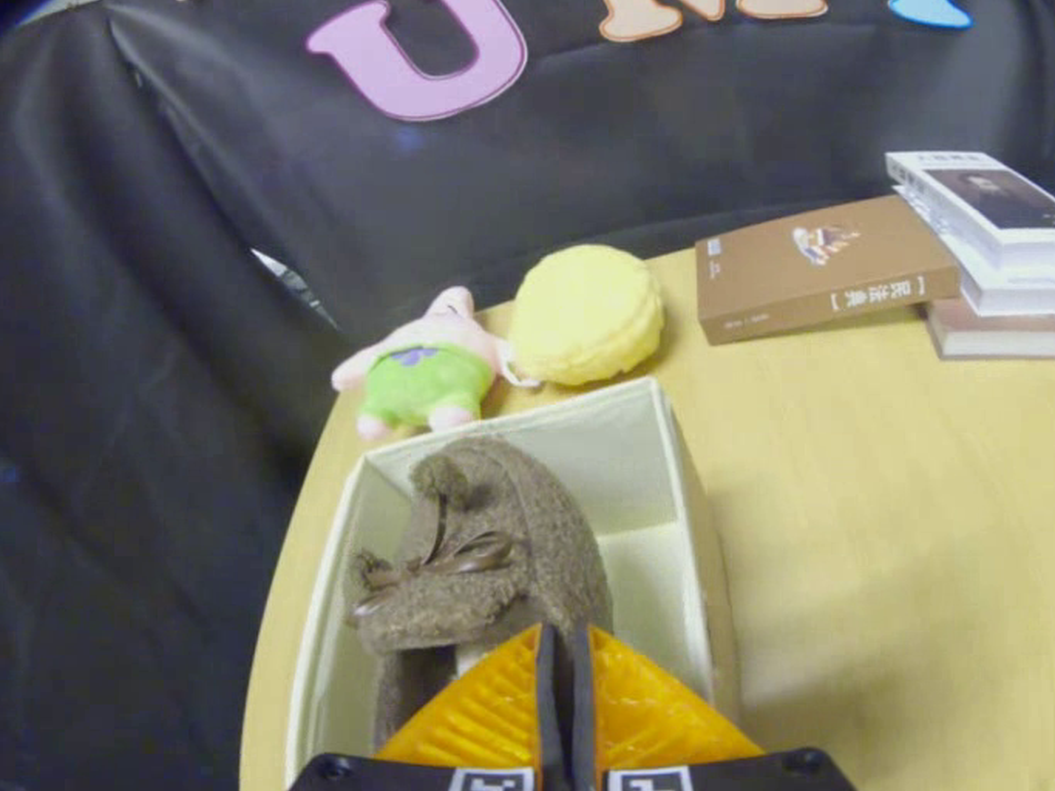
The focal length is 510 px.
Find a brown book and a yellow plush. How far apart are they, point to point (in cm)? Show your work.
Brown book: at (850, 260), depth ≈ 42.1 cm
Yellow plush: at (590, 294), depth ≈ 46.9 cm
Gap across the image ≈ 26.3 cm
Depth gap = 46.9 − 42.1 = 4.8 cm
Distance = √(gap across the image² + depth gap²) = √(26.3² + 4.8²) = 26.7 cm
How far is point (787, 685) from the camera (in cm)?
27.9
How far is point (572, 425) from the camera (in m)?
0.286
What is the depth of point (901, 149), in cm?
54.4
